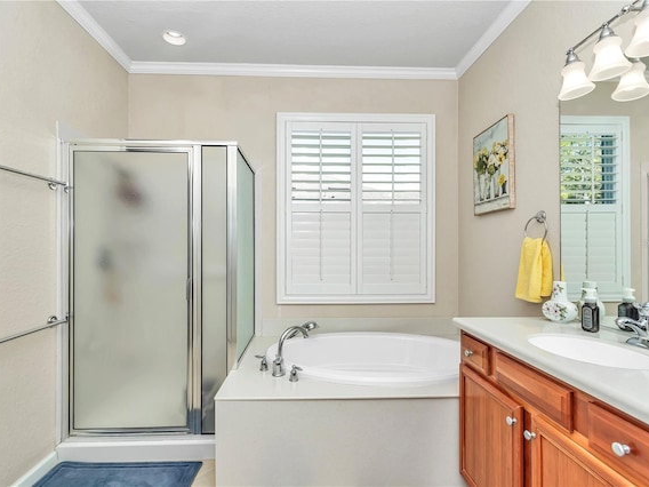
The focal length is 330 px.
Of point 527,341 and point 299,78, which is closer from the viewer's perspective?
point 527,341

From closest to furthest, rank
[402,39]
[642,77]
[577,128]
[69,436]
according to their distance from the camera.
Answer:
[642,77], [577,128], [69,436], [402,39]

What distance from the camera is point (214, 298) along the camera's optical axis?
190 cm

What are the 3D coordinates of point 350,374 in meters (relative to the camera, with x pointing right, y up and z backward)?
(0.13, -0.67, -1.68)

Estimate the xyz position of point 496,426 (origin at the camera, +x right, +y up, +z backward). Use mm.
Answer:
(652, -697, -1251)

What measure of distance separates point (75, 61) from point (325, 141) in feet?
5.35

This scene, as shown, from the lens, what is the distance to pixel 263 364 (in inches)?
72.3

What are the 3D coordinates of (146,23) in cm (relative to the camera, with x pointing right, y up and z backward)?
(-110, 136, -198)

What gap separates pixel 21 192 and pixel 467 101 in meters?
2.79

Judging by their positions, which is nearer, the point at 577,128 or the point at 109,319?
the point at 577,128

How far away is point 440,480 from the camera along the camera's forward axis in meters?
1.56

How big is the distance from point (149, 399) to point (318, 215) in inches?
64.3

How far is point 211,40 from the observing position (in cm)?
216

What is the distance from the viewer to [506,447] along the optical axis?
46.5 inches

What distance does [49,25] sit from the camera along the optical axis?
1.68 m

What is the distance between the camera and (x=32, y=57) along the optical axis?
5.16ft

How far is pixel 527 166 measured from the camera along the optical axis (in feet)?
5.79

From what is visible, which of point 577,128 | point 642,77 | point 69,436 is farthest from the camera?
point 69,436

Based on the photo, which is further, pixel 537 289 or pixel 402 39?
pixel 402 39

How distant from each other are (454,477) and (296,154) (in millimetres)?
2211

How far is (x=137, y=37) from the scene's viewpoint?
2.12m

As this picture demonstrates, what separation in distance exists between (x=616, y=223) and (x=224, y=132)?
2.40 m

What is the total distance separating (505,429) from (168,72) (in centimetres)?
299
